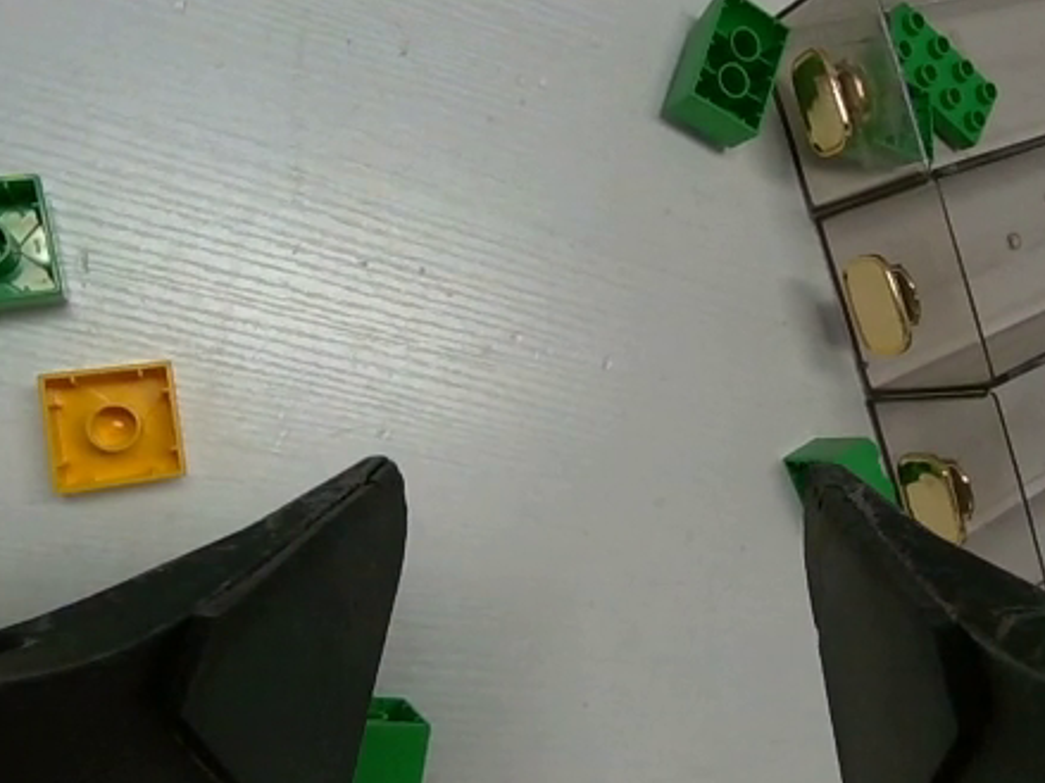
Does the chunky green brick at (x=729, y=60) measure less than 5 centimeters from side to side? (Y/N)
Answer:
Y
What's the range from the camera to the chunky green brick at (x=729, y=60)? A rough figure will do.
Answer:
35 centimeters
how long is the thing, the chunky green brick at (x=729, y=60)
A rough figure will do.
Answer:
5 centimeters
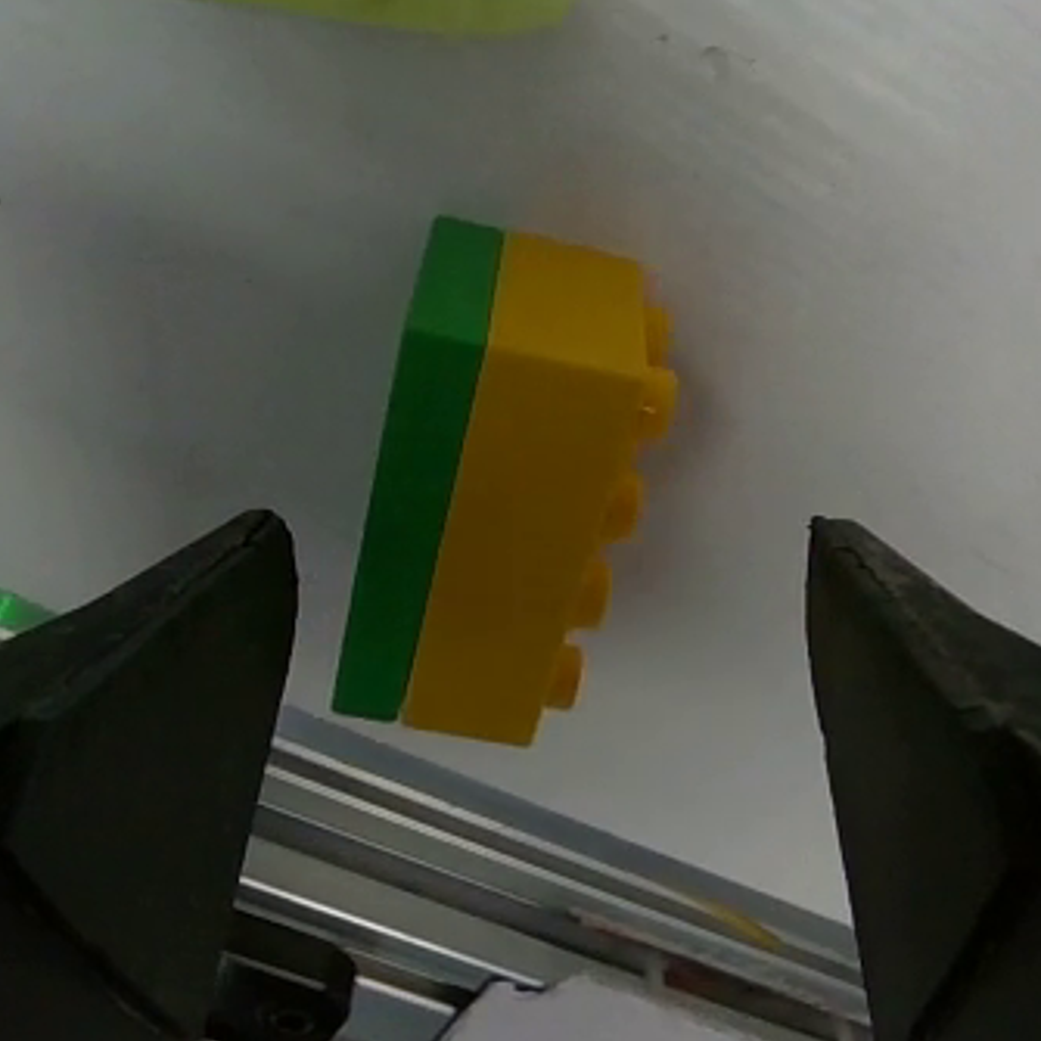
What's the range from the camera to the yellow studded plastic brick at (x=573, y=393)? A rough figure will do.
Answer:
14 centimeters
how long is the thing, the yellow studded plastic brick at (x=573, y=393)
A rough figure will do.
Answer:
7 centimeters
